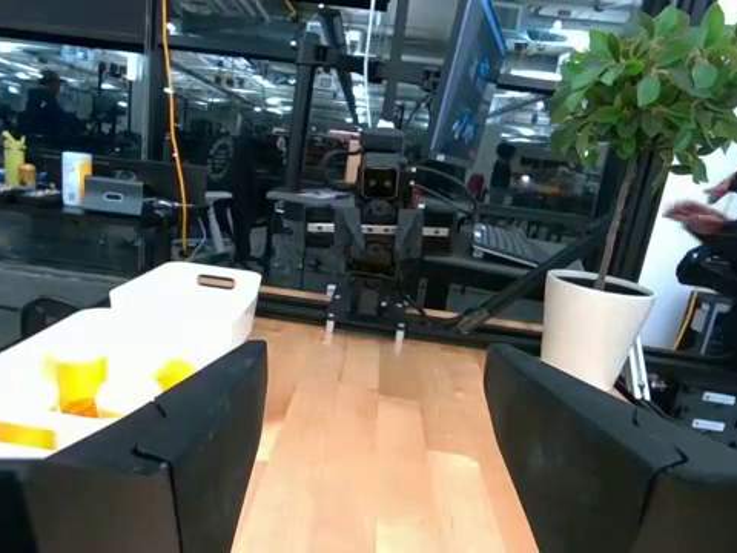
- estimated depth of the point at column 52, row 312 (inches): 23.9
- farther item, the point at column 725, row 360 vs the point at column 355, row 63: point at column 355, row 63
- the point at column 74, row 235 range from camera (inches): 131.5
